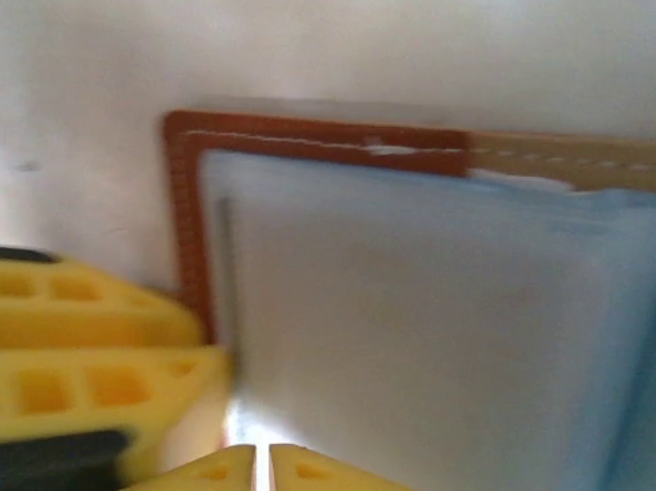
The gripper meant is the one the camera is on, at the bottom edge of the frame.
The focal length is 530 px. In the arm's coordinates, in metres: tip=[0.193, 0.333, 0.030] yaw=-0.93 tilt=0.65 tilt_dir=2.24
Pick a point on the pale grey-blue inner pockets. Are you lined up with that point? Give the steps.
Pale grey-blue inner pockets: at (409, 343)
Going straight down, the gripper lands at: (312, 418)
Gap right in the image ≈ 0.017 m
Gap up in the image ≈ 0.024 m
Image right, in the arm's axes = (cos(yaw), sin(yaw)) = (cos(-0.93), sin(-0.93)) = (0.598, -0.802)
Image up, in the arm's axes = (-sin(yaw), cos(yaw)) = (0.802, 0.598)
Move = gap right × image right + gap up × image up = 0.017 × (0.598, -0.802) + 0.024 × (0.802, 0.598) = (0.029, 0.001) m
Target = tip + move = (0.193, 0.333) + (0.029, 0.001) = (0.222, 0.334) m
Length of the move = √(0.029² + 0.001²) = 0.029 m
Lined up (within 0.02 m)? 0.029 ≥ 0.02, so no
